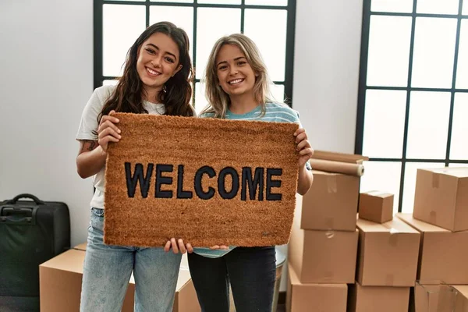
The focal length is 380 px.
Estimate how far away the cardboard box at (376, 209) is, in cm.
210.2
